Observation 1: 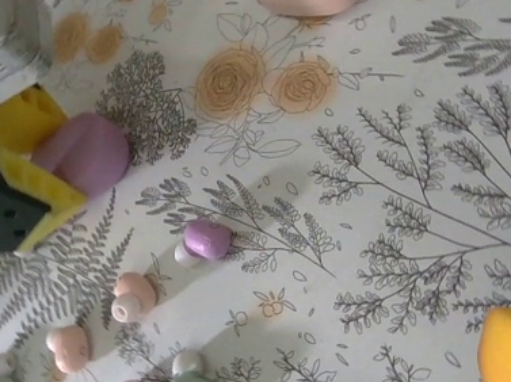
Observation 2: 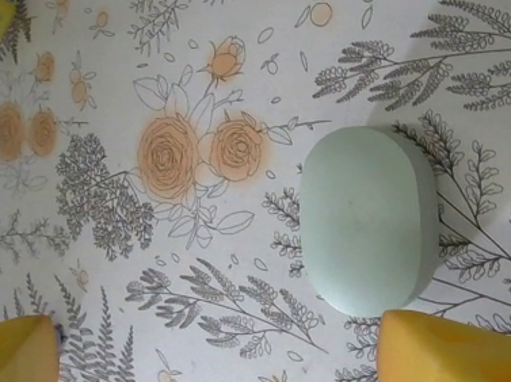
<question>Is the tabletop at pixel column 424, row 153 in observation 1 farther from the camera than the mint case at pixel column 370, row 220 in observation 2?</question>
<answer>yep</answer>
